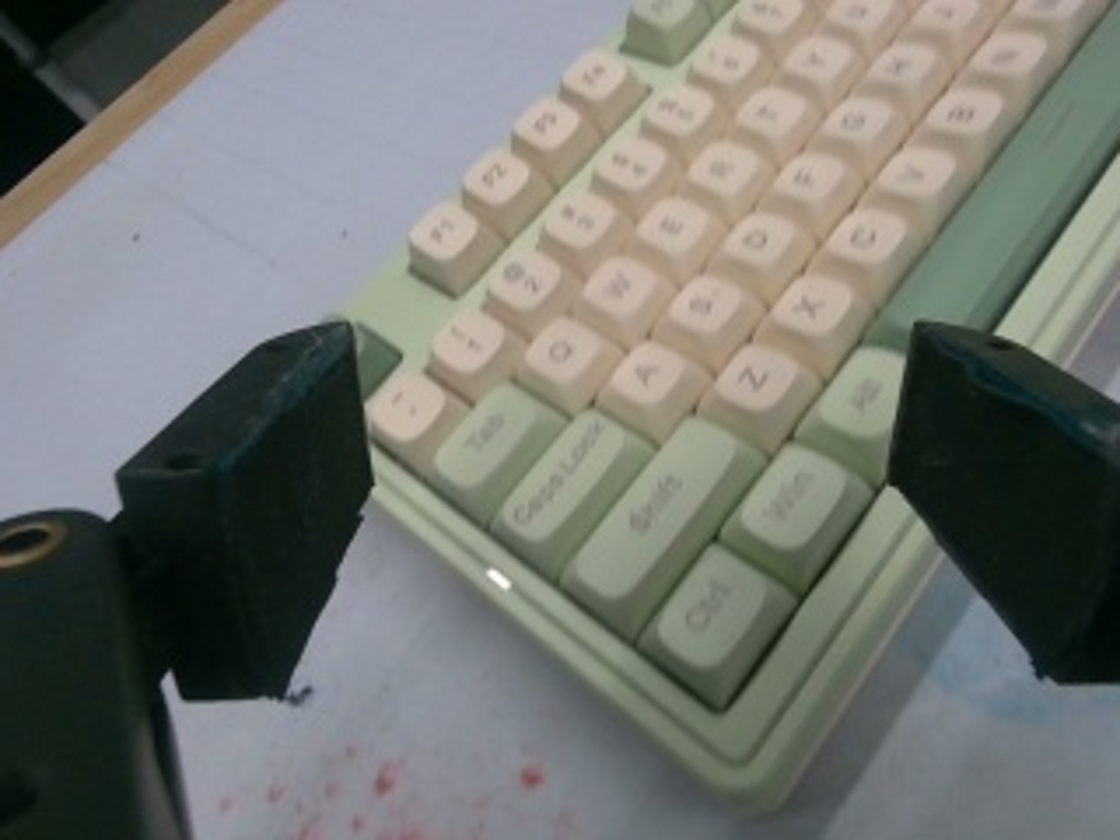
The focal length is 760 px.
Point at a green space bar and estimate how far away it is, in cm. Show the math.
Pixel: (981, 260)
Edges: (1009, 146), (1079, 199)
Apparent span = √((1079 - 1009)² + (199 - 146)²) = 88 px
Physical span ≈ 1.7 cm
Depth = focal length × physical span / apparent span = 760 × 1.7 / 88 = 14.7 cm
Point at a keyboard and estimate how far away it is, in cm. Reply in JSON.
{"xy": [796, 176], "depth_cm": 16.3}
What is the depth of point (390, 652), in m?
0.170
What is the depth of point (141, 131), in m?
0.343
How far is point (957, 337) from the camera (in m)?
0.096
